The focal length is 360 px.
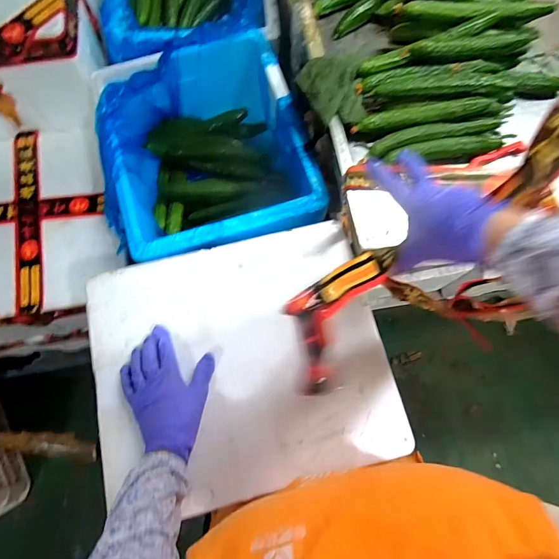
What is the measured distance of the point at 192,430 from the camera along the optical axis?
0.50 meters

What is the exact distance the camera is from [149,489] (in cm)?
41.1

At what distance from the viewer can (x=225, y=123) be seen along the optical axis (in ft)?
2.85

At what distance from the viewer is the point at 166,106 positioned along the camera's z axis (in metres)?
0.86

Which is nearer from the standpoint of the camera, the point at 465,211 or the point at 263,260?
the point at 465,211

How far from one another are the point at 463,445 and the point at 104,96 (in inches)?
58.12

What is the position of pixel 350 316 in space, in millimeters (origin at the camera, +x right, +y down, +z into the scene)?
(112, 59, 574)

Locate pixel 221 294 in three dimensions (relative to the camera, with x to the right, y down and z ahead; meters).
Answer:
(-0.095, 0.025, 0.590)

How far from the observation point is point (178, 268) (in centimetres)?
59.7

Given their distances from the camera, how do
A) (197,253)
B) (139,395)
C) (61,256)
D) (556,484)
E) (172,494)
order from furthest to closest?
1. (556,484)
2. (61,256)
3. (197,253)
4. (139,395)
5. (172,494)

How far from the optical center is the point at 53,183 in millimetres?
855

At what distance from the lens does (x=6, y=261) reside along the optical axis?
784mm

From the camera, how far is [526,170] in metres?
0.37

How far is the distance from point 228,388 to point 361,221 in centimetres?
35.4

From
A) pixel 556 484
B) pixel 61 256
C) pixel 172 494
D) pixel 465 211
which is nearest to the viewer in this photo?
pixel 465 211

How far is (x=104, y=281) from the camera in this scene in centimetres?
58.8

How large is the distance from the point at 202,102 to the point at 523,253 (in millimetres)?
799

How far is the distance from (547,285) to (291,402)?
0.36 meters

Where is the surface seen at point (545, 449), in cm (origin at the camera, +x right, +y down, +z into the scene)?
(91.3, 58.5, 124.8)

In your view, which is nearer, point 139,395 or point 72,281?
point 139,395

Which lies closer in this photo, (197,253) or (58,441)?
(197,253)

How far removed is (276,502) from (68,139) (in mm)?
896

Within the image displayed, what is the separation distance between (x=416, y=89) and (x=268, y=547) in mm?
668
